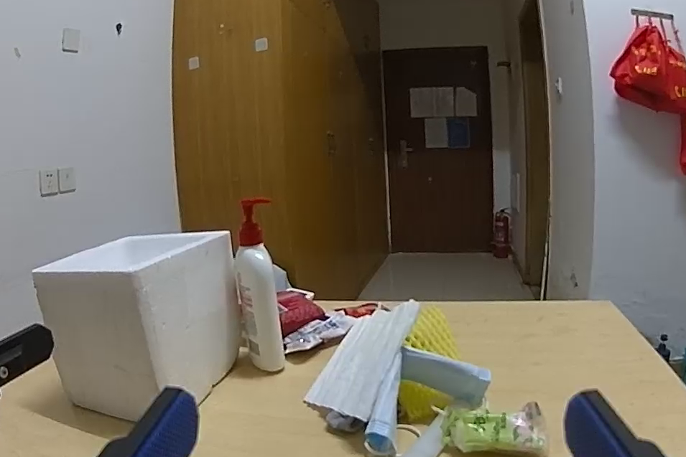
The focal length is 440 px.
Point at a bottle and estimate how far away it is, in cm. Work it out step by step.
Location: (253, 260)
Edge pixels: (249, 199), (265, 370)
Apparent size = √((265 − 249)² + (370 − 199)²) = 172 px
Physical size ≈ 19.8 cm
Depth = focal length × physical size / apparent size = 440 × 19.8 / 172 = 50.7 cm
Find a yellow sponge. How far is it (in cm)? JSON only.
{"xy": [433, 335], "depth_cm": 43.2}
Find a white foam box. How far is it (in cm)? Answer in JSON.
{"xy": [141, 316], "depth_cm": 34.1}
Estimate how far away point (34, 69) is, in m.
1.028
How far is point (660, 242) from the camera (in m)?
1.531
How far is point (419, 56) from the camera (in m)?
3.983
